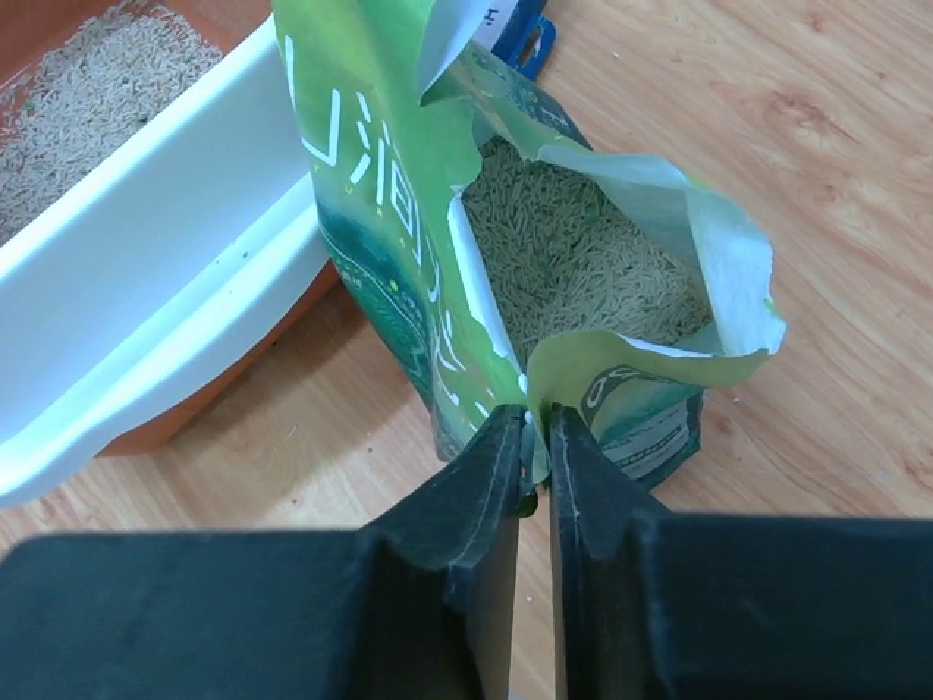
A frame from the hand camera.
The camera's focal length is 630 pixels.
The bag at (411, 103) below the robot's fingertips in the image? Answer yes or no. no
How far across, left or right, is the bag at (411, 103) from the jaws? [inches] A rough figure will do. left: 1 inch
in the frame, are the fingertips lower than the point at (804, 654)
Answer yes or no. no
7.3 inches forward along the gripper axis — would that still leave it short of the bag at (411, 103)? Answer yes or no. no
